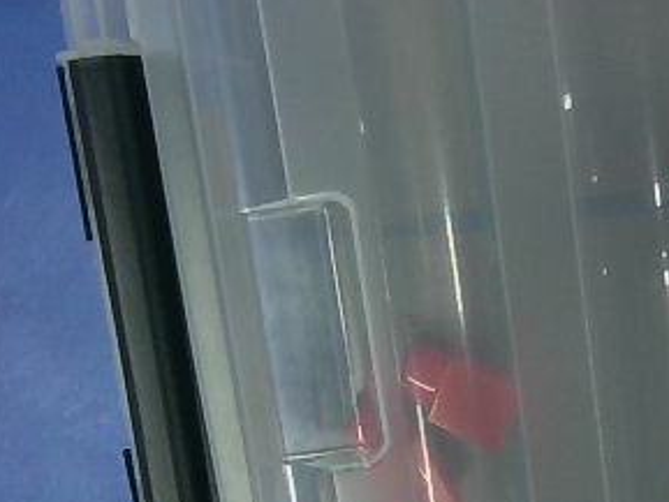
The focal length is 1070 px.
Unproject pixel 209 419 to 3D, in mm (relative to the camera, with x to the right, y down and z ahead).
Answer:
(-39, 53, 337)

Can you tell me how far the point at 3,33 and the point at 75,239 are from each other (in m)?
0.10

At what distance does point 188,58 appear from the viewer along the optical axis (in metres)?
0.34

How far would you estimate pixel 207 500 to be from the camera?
0.34 meters

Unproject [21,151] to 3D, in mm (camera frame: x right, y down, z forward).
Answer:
(-141, -44, 506)

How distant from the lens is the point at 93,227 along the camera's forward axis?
330 mm

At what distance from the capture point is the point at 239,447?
0.34 meters

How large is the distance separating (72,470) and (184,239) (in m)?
0.23

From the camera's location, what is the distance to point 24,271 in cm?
51.2

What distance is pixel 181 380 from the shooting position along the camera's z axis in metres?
0.33

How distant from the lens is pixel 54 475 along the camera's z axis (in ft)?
1.71

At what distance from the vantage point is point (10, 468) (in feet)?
1.71

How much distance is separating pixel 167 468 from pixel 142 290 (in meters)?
0.06

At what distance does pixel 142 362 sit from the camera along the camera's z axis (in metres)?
0.33

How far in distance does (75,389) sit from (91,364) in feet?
0.05

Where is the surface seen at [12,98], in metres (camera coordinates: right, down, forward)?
(-0.143, -0.068, 0.503)
